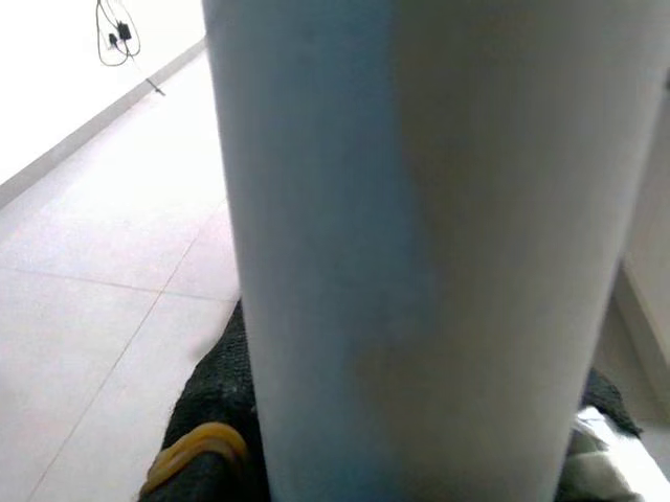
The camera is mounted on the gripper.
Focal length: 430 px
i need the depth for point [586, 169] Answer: 45 mm
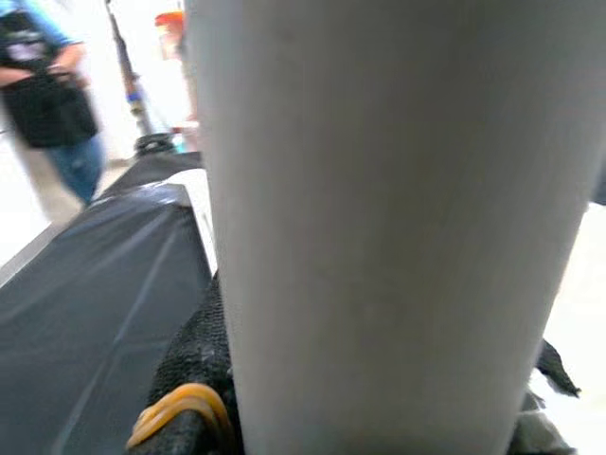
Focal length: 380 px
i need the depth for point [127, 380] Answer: 226 mm
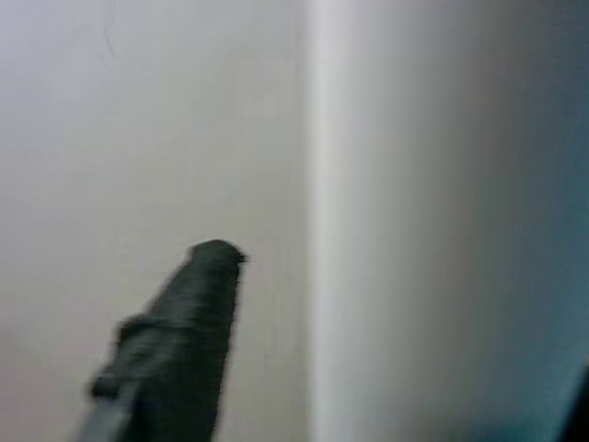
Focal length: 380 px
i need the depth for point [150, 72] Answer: 571 mm
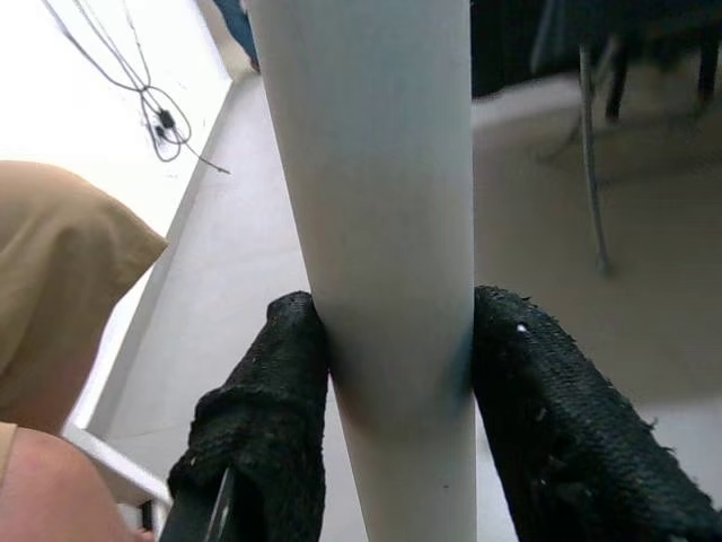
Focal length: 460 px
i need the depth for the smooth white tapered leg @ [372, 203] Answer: 69 mm
